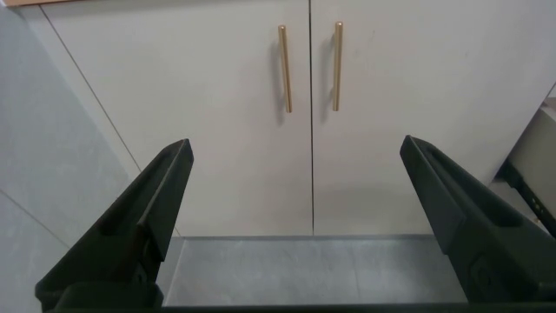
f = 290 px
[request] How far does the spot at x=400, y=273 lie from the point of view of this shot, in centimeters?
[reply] approx. 82.2 cm
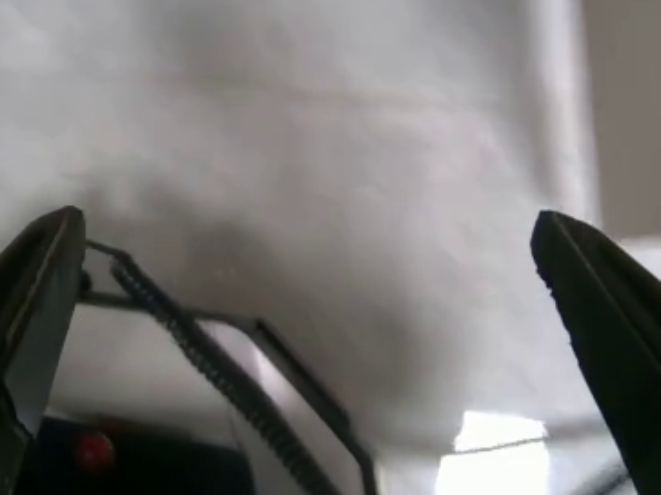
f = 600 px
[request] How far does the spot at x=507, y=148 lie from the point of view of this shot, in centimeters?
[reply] approx. 69.8 cm
